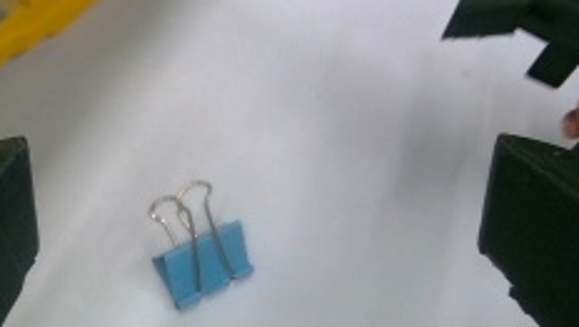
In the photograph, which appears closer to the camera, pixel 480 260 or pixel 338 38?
pixel 480 260

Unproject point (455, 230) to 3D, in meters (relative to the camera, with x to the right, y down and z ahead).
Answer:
(0.092, 0.038, 0.328)

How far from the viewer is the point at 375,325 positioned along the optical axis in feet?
0.919

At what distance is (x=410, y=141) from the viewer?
355 millimetres

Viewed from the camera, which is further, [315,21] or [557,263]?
[315,21]

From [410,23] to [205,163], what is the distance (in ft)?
0.694

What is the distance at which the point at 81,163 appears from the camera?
0.270 metres

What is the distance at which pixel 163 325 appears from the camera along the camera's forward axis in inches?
9.56

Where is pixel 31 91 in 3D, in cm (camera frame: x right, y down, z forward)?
(-14.3, -4.0, 28.1)

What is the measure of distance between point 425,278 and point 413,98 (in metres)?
0.126

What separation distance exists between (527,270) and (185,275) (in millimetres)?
180

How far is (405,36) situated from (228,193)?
0.199 metres

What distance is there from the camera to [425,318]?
0.957 feet

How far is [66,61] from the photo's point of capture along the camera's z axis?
0.300m

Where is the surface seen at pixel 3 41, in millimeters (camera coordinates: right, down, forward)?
(-153, -65, 267)

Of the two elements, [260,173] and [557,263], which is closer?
[557,263]

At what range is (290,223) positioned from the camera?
0.964 feet

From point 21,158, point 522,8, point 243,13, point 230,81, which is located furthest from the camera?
point 243,13

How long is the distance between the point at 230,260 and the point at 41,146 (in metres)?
0.115

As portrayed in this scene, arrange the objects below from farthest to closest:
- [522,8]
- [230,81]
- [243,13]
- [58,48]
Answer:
[243,13] → [230,81] → [58,48] → [522,8]

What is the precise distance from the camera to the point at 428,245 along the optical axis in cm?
31.6

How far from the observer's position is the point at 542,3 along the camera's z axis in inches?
10.87

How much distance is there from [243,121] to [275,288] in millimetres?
101
